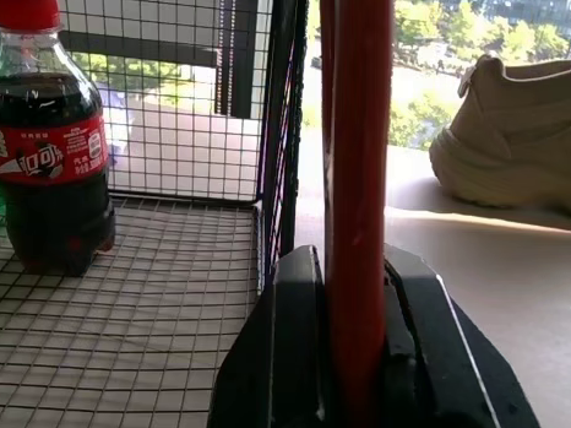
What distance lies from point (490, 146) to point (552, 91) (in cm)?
6.1

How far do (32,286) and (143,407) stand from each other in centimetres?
11.3

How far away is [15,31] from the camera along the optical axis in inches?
8.84

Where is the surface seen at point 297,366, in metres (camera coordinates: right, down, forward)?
(0.001, 0.019, 0.060)

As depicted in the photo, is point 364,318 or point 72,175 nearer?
point 364,318

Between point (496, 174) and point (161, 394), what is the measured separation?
0.326 metres

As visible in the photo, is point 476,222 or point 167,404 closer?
point 167,404

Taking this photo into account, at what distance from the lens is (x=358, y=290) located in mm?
61

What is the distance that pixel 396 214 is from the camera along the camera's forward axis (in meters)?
0.414

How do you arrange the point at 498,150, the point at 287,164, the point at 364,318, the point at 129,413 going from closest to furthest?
the point at 364,318 → the point at 287,164 → the point at 129,413 → the point at 498,150

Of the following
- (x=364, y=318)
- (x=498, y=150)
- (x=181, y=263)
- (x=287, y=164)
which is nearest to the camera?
(x=364, y=318)

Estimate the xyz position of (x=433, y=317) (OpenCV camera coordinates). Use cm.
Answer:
(2.0, 1.4, 6.6)

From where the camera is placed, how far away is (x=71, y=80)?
24.5cm

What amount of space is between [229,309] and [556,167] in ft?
0.970

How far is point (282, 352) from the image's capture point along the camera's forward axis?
62 millimetres

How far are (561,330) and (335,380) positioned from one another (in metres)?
0.291

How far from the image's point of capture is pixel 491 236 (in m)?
0.396

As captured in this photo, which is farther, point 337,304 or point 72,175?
point 72,175

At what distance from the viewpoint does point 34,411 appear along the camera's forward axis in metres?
0.205

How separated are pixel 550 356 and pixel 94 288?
10.55 inches

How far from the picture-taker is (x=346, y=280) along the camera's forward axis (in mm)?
61

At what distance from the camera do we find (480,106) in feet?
1.279

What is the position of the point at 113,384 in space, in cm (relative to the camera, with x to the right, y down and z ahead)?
(-8.0, 7.9, 22.2)
